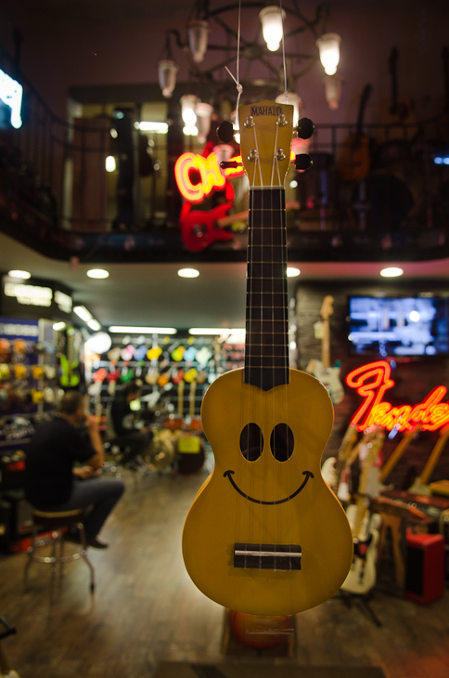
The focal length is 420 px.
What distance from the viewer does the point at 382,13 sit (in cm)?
208

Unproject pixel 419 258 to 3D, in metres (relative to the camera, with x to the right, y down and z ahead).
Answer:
(1.97, -0.81, 4.23)

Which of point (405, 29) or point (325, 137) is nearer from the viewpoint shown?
point (405, 29)

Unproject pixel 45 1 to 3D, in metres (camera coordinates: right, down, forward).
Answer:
(-0.78, -1.47, 1.83)

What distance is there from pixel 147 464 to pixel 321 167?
5.63m

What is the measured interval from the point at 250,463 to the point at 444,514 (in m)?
3.90

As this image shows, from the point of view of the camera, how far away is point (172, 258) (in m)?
4.29

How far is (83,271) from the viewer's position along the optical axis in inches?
198

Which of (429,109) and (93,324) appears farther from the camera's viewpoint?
(93,324)

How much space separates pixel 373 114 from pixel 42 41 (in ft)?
16.3

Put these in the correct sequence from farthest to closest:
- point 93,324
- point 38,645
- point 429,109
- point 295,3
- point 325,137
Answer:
point 93,324
point 429,109
point 325,137
point 38,645
point 295,3

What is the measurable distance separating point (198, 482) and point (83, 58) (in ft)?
22.2

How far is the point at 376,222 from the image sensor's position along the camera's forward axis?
4.66 meters

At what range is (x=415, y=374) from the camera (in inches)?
212

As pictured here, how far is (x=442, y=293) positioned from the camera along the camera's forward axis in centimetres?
533

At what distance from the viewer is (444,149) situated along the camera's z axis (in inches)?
202

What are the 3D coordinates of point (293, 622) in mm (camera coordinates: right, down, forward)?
(148, 606, 898)

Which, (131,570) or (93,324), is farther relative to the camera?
(93,324)

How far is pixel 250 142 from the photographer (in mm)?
958

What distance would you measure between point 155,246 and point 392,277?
2902mm

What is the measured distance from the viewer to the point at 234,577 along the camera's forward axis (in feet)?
2.83

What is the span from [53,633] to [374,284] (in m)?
4.80

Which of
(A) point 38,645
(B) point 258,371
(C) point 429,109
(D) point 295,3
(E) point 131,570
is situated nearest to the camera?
(B) point 258,371
